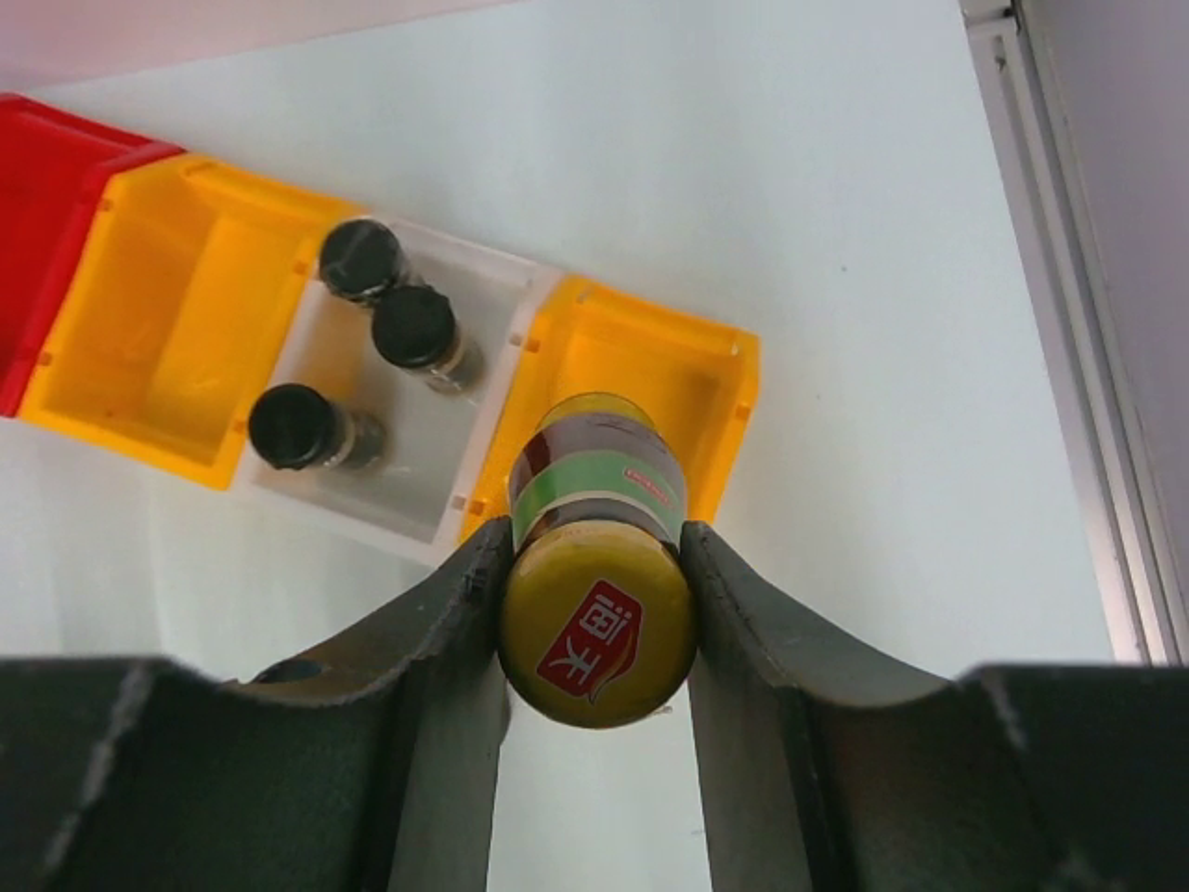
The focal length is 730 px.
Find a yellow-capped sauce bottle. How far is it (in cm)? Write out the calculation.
Pixel: (597, 621)
Edges: (517, 561), (677, 561)
Span in pixels = 677 - 517 = 160 px
Real span ≈ 2.6 cm
Distance = focal length · real span / span in pixels = 730 · 2.6 / 160 = 11.9 cm
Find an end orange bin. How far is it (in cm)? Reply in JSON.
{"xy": [162, 344], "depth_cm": 45.0}
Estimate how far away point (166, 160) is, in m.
0.415
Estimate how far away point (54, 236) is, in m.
0.457
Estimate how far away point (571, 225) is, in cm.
46.0
